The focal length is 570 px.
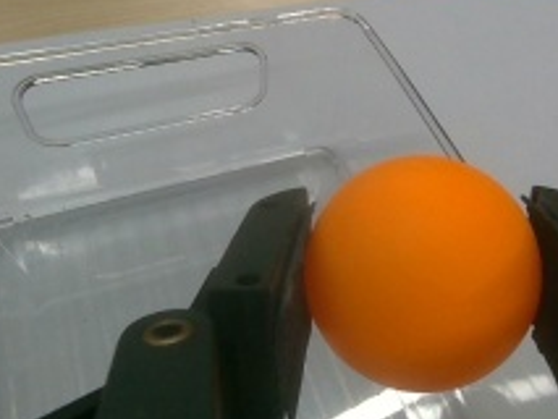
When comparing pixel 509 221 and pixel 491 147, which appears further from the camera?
pixel 491 147

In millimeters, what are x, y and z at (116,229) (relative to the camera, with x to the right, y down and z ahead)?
(-66, 8, 247)

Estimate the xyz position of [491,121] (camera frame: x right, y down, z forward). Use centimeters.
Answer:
(11.2, -4.6, 28.7)

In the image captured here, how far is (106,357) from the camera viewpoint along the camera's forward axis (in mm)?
216

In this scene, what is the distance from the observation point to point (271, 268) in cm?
7.7

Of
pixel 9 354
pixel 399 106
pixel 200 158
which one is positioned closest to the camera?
pixel 9 354

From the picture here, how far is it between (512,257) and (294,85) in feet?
0.77

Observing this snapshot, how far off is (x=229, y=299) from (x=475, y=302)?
33 millimetres

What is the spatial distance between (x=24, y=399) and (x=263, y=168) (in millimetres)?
128

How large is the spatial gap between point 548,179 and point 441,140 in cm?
5.7

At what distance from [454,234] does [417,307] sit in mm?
11

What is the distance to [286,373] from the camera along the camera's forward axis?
78mm

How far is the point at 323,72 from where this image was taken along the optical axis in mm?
305

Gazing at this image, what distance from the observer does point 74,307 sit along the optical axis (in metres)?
0.23

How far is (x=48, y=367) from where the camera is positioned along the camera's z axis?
214 mm

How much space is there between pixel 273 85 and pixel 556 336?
239mm

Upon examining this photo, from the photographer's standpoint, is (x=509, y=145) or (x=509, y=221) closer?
(x=509, y=221)

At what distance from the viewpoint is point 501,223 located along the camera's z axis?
7.8cm

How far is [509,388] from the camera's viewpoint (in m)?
0.20

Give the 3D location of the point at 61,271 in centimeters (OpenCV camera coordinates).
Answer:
(-8.3, 2.4, 23.6)

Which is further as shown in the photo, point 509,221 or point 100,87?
point 100,87

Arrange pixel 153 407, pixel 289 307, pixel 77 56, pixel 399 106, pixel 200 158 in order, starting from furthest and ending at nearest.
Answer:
pixel 399 106 > pixel 200 158 > pixel 77 56 > pixel 289 307 > pixel 153 407

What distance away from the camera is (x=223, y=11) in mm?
367
